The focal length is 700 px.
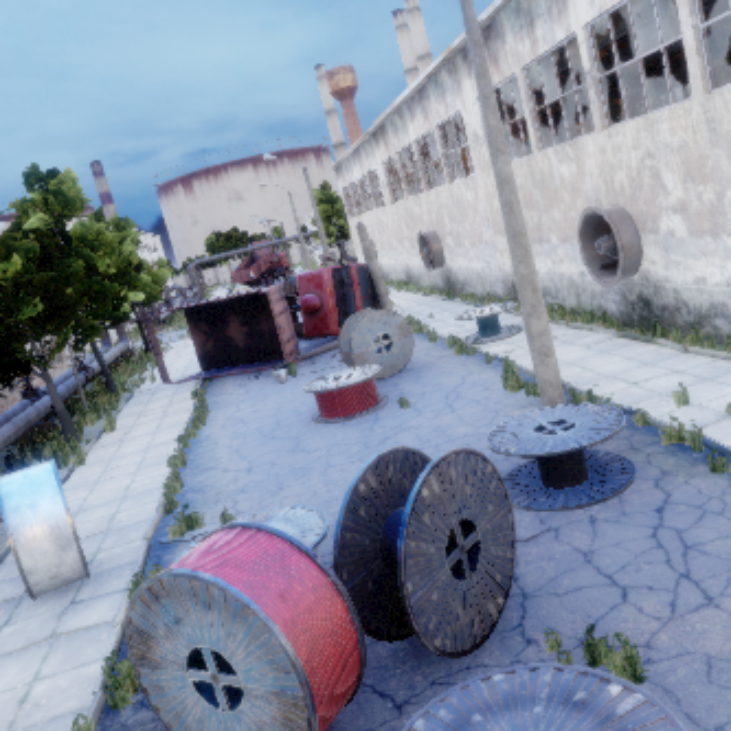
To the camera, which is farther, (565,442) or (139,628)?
(565,442)

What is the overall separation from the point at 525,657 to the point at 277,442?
10.8 metres

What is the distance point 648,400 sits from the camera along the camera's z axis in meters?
13.4

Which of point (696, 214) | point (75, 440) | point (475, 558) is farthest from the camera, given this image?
point (75, 440)

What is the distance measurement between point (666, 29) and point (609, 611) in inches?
1333

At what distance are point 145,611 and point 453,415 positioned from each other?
10.0m

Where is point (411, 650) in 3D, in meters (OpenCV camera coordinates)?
(0.51, 3.07, 7.76)

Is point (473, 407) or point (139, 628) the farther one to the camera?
point (473, 407)

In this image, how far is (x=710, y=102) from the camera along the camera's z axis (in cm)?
1370

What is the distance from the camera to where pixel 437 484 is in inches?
280

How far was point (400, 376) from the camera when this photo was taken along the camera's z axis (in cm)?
2077

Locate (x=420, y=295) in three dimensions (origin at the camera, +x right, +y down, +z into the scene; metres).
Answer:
(3.12, -4.05, 39.29)

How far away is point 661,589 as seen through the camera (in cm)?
764

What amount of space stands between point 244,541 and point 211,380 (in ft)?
74.2

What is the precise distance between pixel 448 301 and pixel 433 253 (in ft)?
9.62

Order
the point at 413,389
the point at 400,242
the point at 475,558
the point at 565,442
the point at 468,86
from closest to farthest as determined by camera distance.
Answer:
the point at 475,558
the point at 565,442
the point at 413,389
the point at 468,86
the point at 400,242

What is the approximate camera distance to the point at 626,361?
643 inches

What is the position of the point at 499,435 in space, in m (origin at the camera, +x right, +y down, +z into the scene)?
(2.10, 1.07, 11.01)

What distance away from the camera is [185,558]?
256 inches

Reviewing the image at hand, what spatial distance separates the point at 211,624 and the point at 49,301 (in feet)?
54.2

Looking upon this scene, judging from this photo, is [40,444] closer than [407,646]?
No

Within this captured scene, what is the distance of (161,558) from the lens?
12055 millimetres

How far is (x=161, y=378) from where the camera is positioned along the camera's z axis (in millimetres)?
30768
